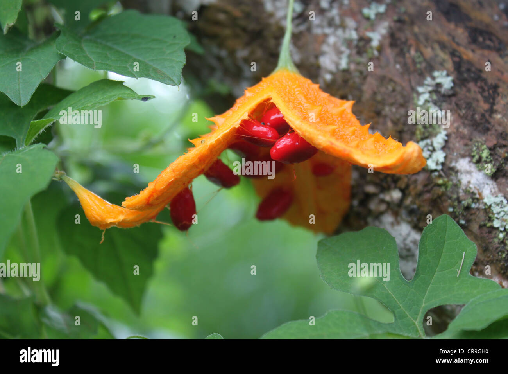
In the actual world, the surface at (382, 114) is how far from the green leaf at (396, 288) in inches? around 2.3in
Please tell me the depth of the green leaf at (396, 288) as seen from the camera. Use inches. around 6.0in
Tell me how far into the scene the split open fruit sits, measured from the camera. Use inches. around 6.1in
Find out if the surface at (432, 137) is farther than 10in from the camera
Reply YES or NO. NO
